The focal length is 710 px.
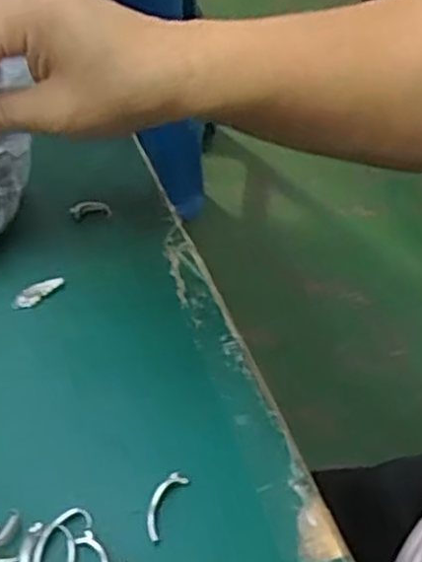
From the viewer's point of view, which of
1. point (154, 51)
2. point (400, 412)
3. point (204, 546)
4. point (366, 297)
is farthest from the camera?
point (366, 297)

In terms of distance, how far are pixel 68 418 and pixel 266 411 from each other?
0.094m

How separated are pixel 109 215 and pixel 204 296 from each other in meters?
0.087

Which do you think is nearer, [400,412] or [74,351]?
[74,351]

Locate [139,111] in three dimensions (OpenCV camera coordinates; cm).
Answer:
(-3.3, -7.6, 33.4)

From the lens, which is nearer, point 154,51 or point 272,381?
point 154,51

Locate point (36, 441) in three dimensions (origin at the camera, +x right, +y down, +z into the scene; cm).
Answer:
(-8.1, 7.4, 32.1)

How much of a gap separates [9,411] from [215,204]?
3.690 ft

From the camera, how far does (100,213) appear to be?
1.404 feet

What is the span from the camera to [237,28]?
0.349 meters

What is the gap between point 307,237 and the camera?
54.82 inches

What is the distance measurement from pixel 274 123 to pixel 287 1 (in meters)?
1.907

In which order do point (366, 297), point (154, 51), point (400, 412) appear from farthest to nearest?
point (366, 297)
point (400, 412)
point (154, 51)

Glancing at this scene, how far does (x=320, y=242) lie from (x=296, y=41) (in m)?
1.052

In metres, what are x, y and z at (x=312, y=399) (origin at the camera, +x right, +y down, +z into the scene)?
(0.170, 0.202, 1.202)

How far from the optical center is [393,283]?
1323 mm

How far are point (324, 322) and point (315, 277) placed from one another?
0.128 meters

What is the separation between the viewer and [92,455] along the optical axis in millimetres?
315

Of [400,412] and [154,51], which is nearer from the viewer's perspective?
[154,51]

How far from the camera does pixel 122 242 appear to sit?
41.5 cm

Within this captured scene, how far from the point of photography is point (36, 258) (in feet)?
1.309

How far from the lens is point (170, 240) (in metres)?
0.413

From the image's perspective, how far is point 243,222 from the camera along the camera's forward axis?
143.9 cm
